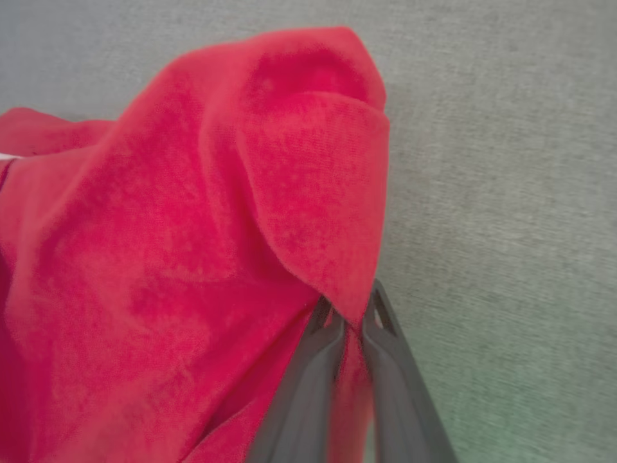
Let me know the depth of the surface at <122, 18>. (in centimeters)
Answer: About 20.9 centimeters from the camera.
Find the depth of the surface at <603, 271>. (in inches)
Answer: Around 4.0 inches.
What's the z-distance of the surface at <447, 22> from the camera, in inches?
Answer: The surface at <447, 22> sits about 5.5 inches away.
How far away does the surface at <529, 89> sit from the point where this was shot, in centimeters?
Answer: I'd estimate 12.0 centimeters.
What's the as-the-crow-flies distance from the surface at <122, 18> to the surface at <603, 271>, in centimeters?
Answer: ~28.8 centimeters
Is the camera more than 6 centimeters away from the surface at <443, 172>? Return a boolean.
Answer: True
